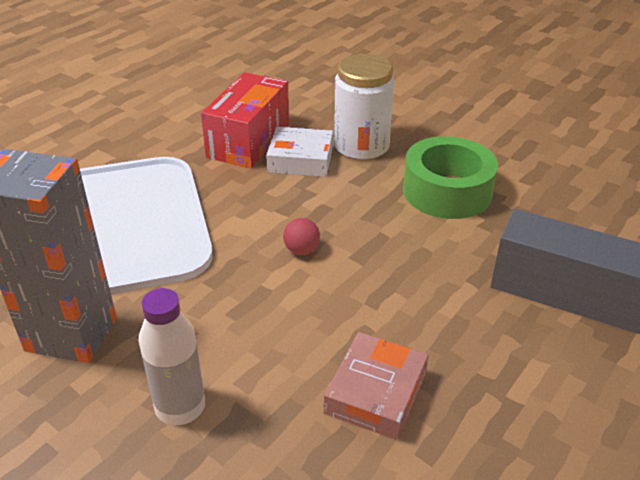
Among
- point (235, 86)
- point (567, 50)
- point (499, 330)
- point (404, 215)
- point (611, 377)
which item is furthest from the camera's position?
point (567, 50)

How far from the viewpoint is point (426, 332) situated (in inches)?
29.73

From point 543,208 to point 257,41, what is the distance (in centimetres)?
61.8

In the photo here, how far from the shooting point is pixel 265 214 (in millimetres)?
906

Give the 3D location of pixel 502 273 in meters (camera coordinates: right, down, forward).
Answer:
(0.196, 0.036, 0.786)

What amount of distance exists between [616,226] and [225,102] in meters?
0.522

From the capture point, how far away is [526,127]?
1.066 metres

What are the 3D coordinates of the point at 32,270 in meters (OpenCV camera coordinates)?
(-0.255, 0.027, 0.649)

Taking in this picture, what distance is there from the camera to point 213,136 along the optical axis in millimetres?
972

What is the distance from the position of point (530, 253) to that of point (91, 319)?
1.464ft

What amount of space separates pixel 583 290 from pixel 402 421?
24.7 centimetres

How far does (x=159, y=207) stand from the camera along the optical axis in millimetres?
911

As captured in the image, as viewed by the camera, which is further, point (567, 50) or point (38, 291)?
point (567, 50)

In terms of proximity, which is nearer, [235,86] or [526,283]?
[526,283]

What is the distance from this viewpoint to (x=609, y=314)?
755 mm

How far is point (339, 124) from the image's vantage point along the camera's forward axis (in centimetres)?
97.8

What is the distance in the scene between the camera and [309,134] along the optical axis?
3.266ft
